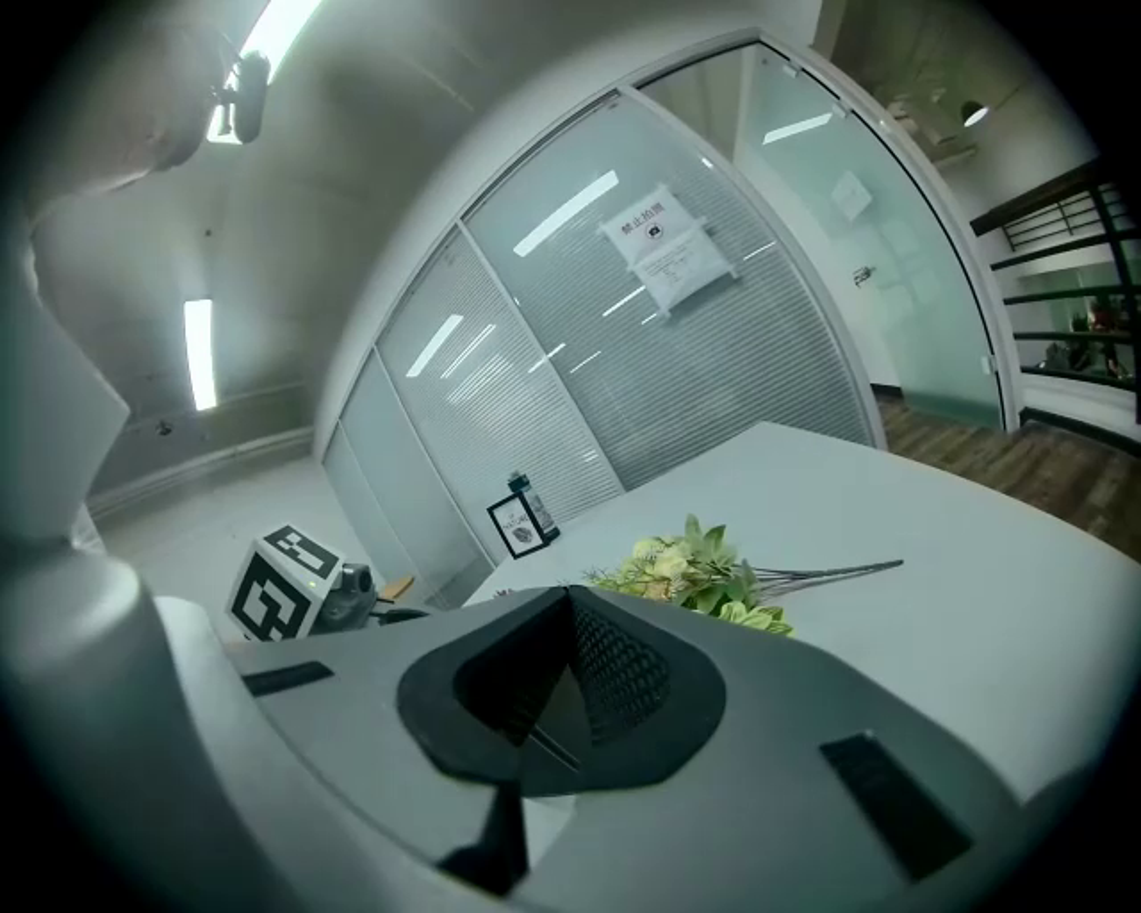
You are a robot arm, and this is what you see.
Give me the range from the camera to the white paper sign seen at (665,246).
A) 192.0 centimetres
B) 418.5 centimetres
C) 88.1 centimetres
C)
